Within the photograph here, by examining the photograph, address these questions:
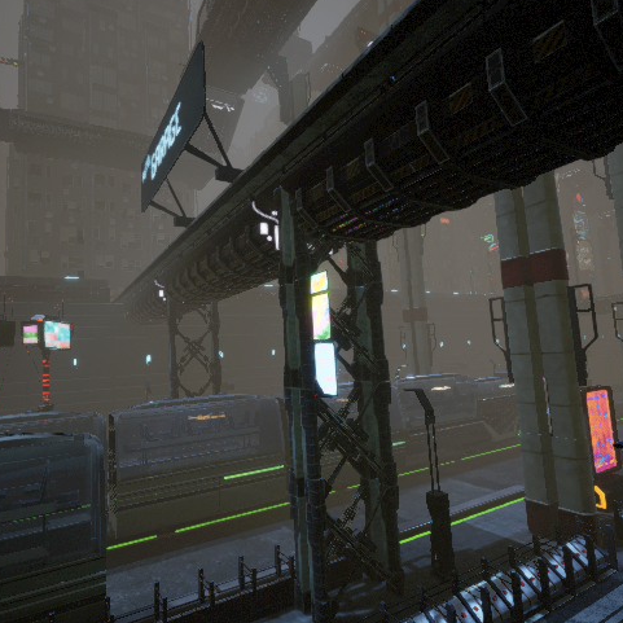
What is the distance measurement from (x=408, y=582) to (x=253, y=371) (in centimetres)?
2817

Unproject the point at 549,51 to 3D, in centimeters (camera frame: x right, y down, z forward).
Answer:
(308, -340, 572)

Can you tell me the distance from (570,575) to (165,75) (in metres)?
56.2

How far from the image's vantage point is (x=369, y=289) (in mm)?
12744

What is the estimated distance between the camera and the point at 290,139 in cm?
986

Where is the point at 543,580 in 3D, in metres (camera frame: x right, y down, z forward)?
(6.03, 7.08, 11.48)

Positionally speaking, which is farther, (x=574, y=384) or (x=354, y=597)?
(x=574, y=384)

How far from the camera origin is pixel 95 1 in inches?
1811

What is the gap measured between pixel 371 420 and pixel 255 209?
749 centimetres

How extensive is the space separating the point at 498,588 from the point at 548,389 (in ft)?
23.4

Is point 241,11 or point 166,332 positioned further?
point 166,332

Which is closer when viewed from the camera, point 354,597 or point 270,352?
point 354,597

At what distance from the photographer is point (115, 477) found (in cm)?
1642

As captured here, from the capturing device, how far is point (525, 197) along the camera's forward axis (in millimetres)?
16264

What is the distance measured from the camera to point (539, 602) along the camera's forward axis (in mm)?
11482

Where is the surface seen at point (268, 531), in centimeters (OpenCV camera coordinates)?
(-205, 1017, 1904)

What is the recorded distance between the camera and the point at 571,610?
450 inches

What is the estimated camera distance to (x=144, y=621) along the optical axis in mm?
11499

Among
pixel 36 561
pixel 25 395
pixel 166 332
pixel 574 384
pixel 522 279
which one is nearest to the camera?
pixel 36 561

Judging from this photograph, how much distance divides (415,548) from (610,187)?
2155cm

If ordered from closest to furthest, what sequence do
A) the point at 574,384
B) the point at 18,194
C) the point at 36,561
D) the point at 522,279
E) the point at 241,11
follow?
the point at 36,561
the point at 574,384
the point at 522,279
the point at 241,11
the point at 18,194

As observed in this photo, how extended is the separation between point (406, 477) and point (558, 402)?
13562 mm

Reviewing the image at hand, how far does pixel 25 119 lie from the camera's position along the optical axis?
31.7m
